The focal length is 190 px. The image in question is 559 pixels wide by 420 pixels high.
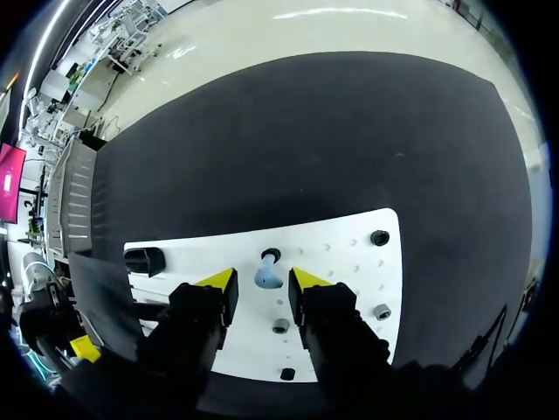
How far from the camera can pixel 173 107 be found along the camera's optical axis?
0.201m

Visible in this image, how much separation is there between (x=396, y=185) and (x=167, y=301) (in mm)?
247

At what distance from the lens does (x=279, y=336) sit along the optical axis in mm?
127

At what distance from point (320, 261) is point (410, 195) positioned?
93mm

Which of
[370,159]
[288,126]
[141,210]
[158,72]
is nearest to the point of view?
[370,159]

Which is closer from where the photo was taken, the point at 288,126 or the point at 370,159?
the point at 370,159

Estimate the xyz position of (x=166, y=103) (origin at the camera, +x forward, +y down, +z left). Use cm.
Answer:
(20.8, -14.6, 14.9)

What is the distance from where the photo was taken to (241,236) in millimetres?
145

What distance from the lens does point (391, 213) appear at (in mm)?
116

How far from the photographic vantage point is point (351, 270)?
0.120m

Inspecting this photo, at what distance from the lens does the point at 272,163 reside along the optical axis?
0.153m

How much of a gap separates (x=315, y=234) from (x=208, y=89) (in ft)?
0.672

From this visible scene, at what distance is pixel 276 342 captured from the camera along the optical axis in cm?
12.6

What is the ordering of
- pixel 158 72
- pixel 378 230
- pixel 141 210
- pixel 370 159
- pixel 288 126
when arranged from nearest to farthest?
pixel 378 230 → pixel 370 159 → pixel 288 126 → pixel 141 210 → pixel 158 72

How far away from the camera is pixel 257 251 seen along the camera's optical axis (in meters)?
0.140

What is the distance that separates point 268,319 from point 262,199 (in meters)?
0.101

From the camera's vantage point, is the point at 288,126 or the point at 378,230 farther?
the point at 288,126

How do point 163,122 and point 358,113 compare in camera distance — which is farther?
point 163,122

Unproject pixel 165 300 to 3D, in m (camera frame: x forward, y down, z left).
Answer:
(0.158, 0.104, 0.113)

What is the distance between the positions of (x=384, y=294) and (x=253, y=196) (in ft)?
0.441

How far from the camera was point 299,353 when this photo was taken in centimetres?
12.0

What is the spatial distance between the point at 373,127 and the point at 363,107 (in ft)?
0.075

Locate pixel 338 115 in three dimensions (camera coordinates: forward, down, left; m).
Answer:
(0.144, -0.079, -0.062)
